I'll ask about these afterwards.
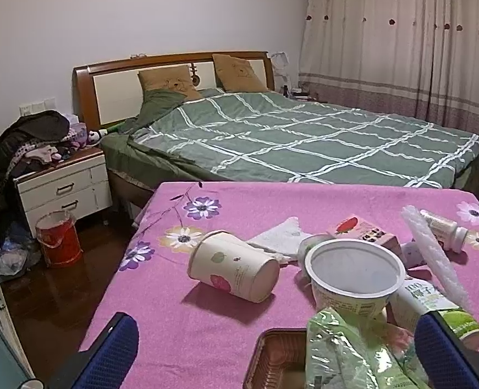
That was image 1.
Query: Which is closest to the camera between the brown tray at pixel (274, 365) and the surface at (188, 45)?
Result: brown tray at pixel (274, 365)
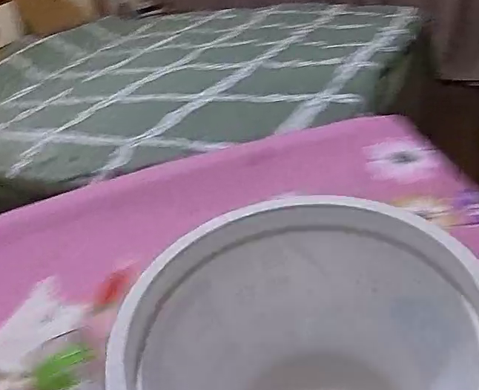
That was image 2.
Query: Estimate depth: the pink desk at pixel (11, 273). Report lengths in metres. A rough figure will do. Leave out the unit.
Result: 0.4
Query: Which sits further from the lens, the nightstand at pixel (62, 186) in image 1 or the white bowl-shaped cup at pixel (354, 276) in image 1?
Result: nightstand
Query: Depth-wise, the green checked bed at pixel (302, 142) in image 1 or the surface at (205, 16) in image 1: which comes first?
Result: green checked bed at pixel (302, 142) in image 1
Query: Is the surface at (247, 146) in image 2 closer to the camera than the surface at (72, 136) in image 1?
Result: yes
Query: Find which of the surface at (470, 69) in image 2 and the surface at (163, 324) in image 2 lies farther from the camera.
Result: surface at (470, 69) in image 2
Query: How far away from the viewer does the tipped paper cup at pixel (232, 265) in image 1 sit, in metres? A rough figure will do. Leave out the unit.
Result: 0.4
